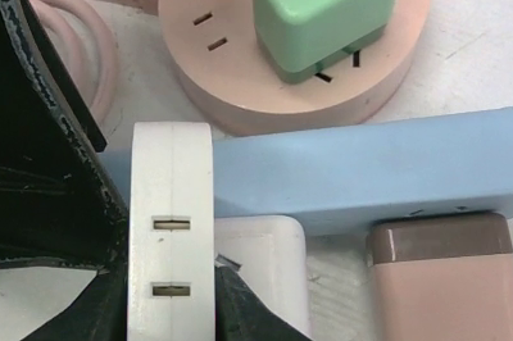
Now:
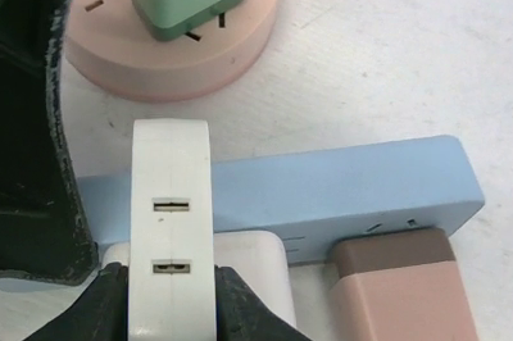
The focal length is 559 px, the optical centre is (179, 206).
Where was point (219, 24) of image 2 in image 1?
[354, 64]
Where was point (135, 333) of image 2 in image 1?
moved
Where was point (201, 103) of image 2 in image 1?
hidden
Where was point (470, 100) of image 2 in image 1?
out of view
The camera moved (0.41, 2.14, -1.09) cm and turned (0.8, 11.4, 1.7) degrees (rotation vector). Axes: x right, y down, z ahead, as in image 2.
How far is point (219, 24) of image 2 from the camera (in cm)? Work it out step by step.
In image 1: (354, 64)
Lens distortion: small
With the camera's turn undone = (354, 64) rotated by (-0.8, -11.4, -1.7) degrees = (233, 74)
Parallax in y = 74 - 24 = 50 px
Pixels from centre = 74 - 206 = -132 px
Depth = (focal length · move down - pixels from centre · move ahead) / parallax = (559 · 2.14 - (-132) · (-1.09)) / 50 = (1196.26 - 143.88) / 50 = 1052.38 / 50 = 21.0 cm
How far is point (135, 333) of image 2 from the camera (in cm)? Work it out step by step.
In image 1: it moved, so can't triangulate
Estimated depth ≈ 10.0 cm
